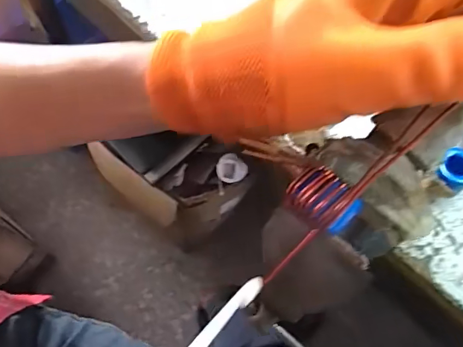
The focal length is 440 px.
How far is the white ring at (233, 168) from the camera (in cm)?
72.8
